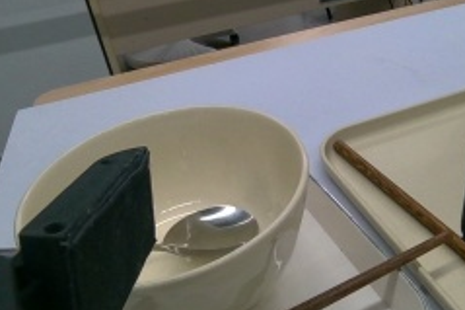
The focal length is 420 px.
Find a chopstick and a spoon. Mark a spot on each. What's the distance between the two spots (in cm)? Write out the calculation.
Chopstick: pixel (357, 162), depth ~ 27.2 cm
Spoon: pixel (214, 229), depth ~ 20.4 cm
Gap across the image ~ 8.8 cm
Depth gap = 27.2 - 20.4 = 6.8 cm
Total distance = sqrt(gap across the image**2 + depth gap**2) = sqrt(8.8**2 + 6.8**2) = 11.1 cm
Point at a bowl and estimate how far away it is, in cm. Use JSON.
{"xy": [228, 158], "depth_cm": 23.0}
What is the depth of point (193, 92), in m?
0.407
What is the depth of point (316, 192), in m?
0.242
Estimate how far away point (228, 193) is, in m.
0.233
